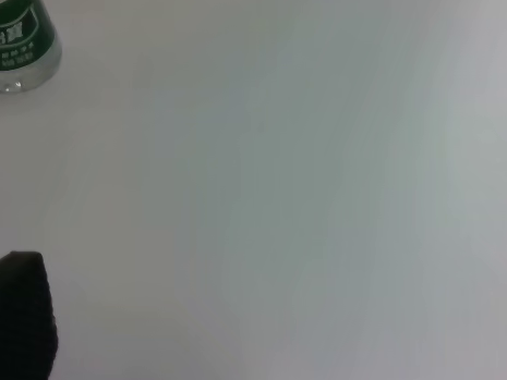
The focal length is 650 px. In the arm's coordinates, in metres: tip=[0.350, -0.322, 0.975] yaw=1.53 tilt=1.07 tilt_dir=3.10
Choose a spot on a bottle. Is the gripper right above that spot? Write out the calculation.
Bottle: pixel (5, 21)
Where the gripper would land: below the image
Gap right in the image ≈ -0.180 m
Gap up in the image ≈ 0.247 m
Image right, in the arm's axes = (cos(yaw), sin(yaw)) = (cos(1.53), sin(1.53)) = (0.041, 0.999)
Image up, in the arm's axes = (-sin(yaw), cos(yaw)) = (-0.999, 0.041)
Move = gap right × image right + gap up × image up = -0.180 × (0.041, 0.999) + 0.247 × (-0.999, 0.041) = (-0.254, -0.170) m
Target = tip + move = (0.350, -0.322) + (-0.254, -0.170) = (0.096, -0.492) m
Length of the move = √((-0.254)² + (-0.170)²) = 0.306 m
Lined up (within 0.02 m)? 0.306 ≥ 0.02, so no
